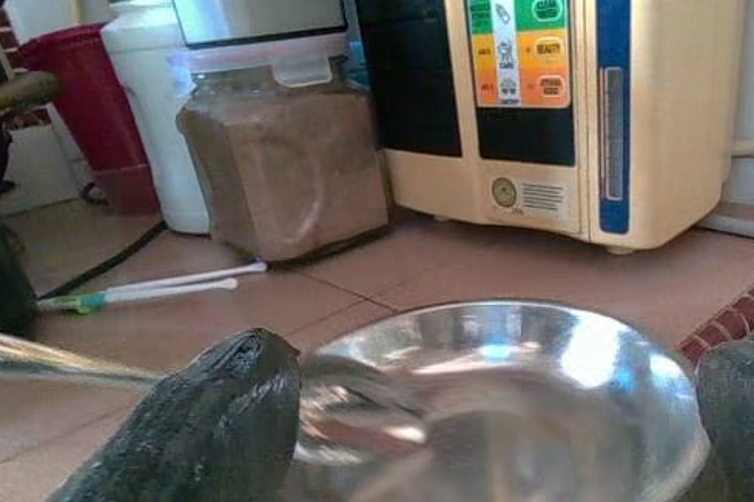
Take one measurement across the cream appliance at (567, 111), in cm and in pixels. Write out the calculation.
Actual size ~ 23.4 cm
Opposite edges: (378, 111), (734, 111)
Size in pixels = 734 - 378 = 356 px
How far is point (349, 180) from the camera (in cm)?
42.8
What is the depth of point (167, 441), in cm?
6.5
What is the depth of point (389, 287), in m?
0.390
